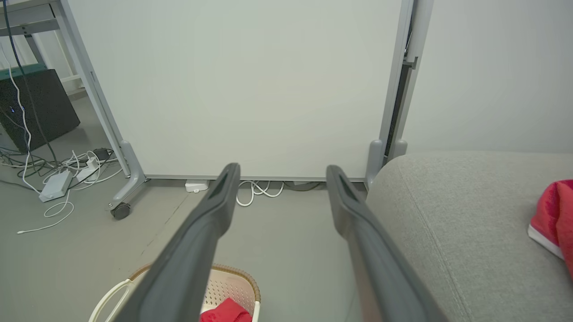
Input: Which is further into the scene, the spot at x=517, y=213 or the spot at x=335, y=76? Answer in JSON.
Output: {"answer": "spot at x=335, y=76"}
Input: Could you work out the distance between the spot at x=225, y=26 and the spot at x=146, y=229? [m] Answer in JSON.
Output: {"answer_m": 0.728}
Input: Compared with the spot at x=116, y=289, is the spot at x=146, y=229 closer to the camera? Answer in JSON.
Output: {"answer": false}
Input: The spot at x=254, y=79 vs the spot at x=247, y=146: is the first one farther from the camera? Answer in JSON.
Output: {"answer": false}
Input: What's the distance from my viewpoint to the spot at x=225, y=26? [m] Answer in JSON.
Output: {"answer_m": 0.609}
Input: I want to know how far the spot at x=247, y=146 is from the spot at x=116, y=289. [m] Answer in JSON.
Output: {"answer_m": 0.536}
